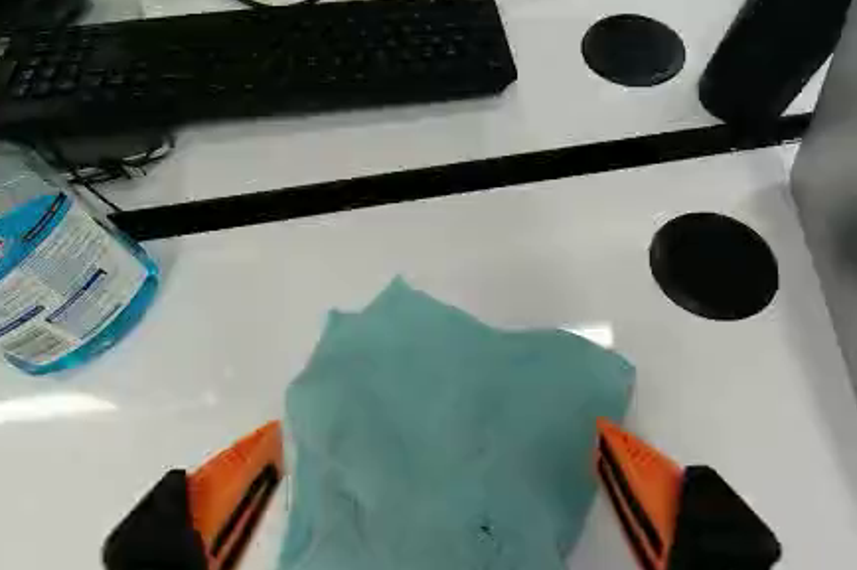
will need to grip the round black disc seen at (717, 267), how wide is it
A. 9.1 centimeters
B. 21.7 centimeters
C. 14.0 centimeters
A
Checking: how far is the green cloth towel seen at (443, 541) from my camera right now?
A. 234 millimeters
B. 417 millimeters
A
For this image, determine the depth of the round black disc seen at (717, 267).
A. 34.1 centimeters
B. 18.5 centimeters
A
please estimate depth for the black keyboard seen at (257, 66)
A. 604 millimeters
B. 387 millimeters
B
